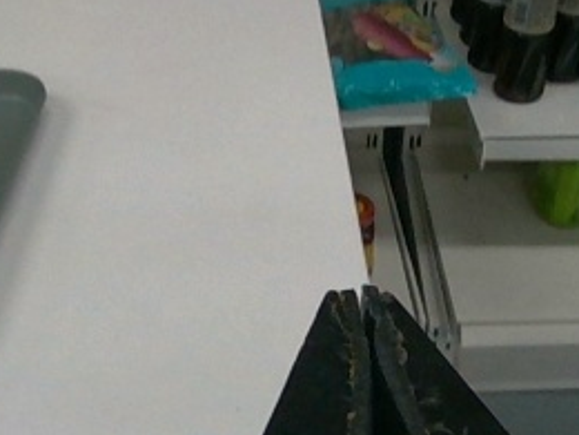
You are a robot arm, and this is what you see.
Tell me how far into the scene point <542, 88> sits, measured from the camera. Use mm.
1092
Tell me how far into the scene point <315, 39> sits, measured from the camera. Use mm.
621
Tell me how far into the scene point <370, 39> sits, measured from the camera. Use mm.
1026
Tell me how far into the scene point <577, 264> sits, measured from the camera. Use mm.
1246
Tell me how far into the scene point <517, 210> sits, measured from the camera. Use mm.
1324
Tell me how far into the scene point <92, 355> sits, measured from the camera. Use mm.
399
